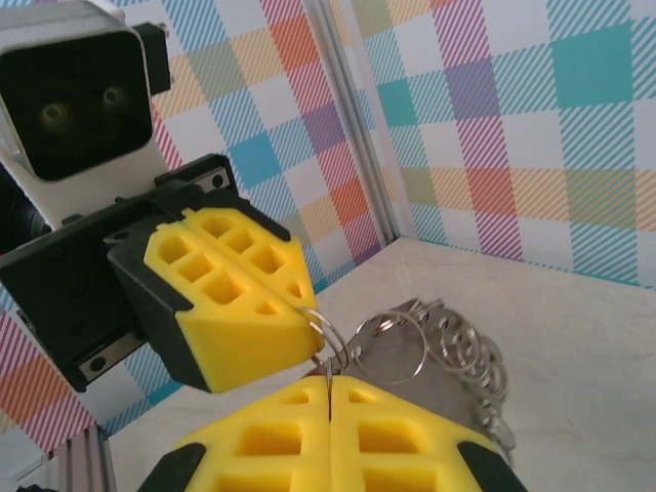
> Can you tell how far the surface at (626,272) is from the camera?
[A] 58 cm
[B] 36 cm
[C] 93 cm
[A]
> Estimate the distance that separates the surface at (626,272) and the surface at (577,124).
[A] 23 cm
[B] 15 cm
[A]
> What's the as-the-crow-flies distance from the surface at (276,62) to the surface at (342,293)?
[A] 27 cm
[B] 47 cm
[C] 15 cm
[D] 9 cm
[B]
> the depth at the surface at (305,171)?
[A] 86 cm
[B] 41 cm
[A]
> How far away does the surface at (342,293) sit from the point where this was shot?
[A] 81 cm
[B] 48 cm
[A]
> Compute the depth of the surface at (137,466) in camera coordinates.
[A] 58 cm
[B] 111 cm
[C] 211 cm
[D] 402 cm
[A]
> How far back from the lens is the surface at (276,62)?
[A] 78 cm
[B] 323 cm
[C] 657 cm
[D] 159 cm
[A]
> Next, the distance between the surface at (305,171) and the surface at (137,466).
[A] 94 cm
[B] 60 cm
[B]
